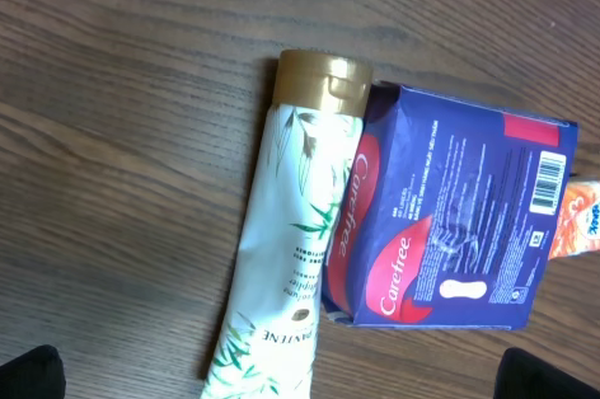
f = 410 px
Prompt: If the picture were mirrored horizontally, on which side of the tube at pixel (259, 375) would the colourful packet at pixel (590, 193) show up, right or left?
Response: Left

Prompt: If the tube at pixel (259, 375) slides right in the image, does the sideways gap between it and the colourful packet at pixel (590, 193) get smaller?
Response: Yes

